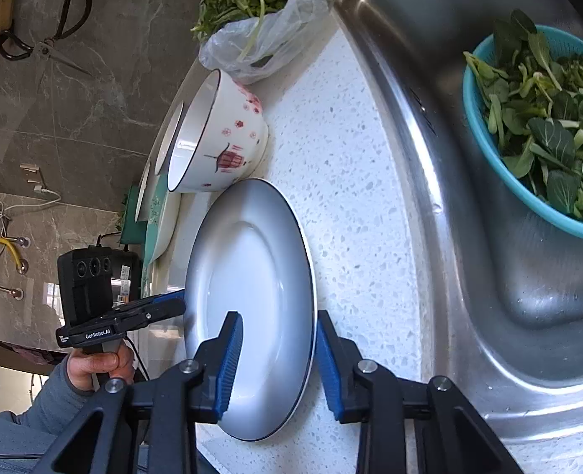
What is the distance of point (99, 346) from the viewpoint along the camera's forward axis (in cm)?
19.3

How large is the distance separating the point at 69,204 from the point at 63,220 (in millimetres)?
72

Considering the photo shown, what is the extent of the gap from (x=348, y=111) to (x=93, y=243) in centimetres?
104.2

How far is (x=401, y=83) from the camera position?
0.14 metres

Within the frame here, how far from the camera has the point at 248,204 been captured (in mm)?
185

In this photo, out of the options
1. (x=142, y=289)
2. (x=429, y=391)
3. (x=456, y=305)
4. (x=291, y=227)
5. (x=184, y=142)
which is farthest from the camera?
(x=142, y=289)

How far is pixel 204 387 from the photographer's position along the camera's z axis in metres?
0.07

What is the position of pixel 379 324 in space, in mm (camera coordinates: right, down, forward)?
(38, 36, 100)

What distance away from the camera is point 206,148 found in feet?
0.50

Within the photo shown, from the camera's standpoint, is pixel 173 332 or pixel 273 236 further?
pixel 173 332

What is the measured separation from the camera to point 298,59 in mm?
189

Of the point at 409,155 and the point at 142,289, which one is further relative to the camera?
the point at 142,289

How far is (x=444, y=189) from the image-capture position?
0.12 metres

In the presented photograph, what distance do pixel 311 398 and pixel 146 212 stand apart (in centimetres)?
54.3

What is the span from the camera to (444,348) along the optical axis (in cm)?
9.1

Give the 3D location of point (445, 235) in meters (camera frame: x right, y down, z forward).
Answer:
(0.075, -0.002, 0.108)

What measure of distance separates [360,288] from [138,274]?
2.456 feet

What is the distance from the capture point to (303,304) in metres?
0.13

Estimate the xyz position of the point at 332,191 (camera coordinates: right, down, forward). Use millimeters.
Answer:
(22, -25, 137)

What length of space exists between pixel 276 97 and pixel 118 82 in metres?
0.39

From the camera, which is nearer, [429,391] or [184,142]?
[429,391]

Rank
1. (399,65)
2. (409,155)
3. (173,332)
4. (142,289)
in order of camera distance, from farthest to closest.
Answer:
(142,289) → (173,332) → (399,65) → (409,155)

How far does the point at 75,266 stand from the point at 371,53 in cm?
31.2
